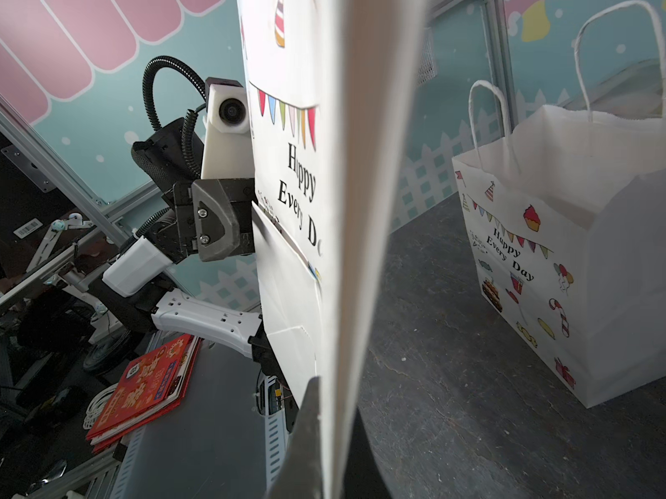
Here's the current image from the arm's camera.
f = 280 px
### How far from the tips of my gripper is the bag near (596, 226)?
10.1 inches

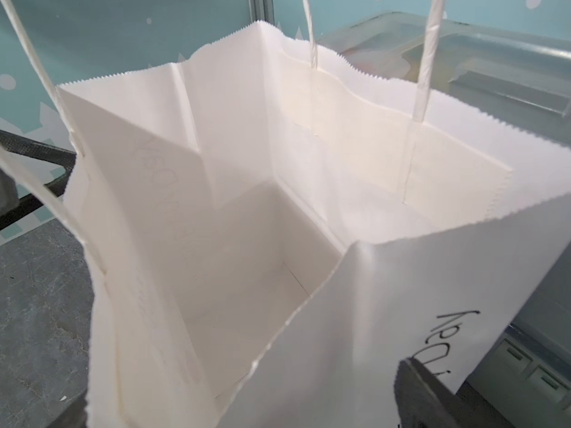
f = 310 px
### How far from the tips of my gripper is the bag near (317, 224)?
6.0 inches

